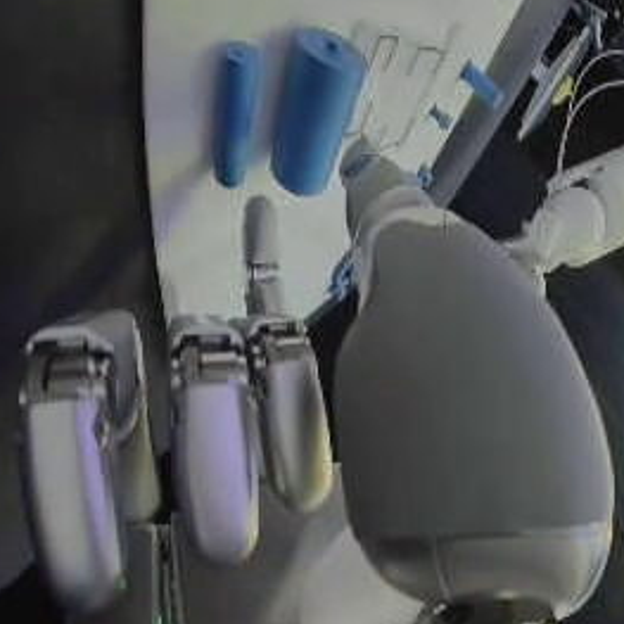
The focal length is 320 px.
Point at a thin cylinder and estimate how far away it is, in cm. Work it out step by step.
Pixel: (238, 110)
Edge pixels: (229, 188), (240, 44)
Size in pixels = sqrt((240 - 229)^2 + (188 - 44)^2) = 144 px
Actual size: about 4.9 cm
Depth = focal length * actual size / size in pixels = 320 * 4.9 / 144 = 10.9 cm
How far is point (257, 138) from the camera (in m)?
0.149
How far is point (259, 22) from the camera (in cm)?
10.6
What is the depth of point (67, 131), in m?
0.078
